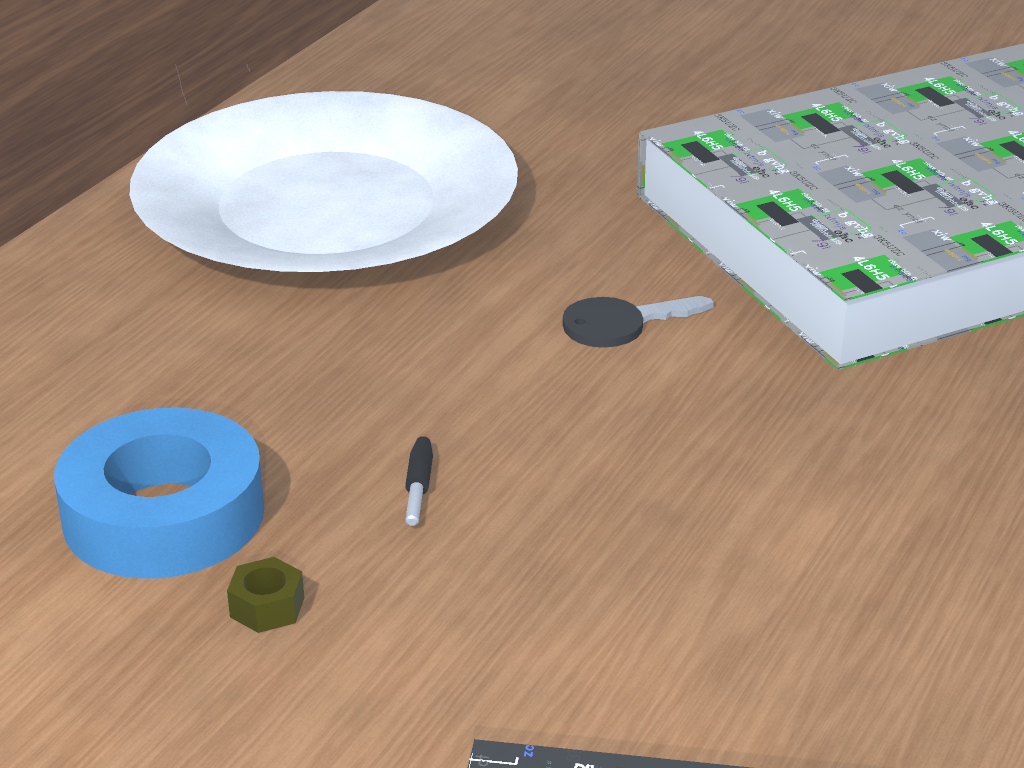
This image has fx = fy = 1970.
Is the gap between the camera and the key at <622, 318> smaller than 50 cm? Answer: No.
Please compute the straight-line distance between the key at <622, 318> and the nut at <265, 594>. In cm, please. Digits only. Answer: 18
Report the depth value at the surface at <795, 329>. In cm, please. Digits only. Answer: 69
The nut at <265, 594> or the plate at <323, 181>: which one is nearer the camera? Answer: nut
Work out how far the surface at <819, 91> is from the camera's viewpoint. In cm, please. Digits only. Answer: 78
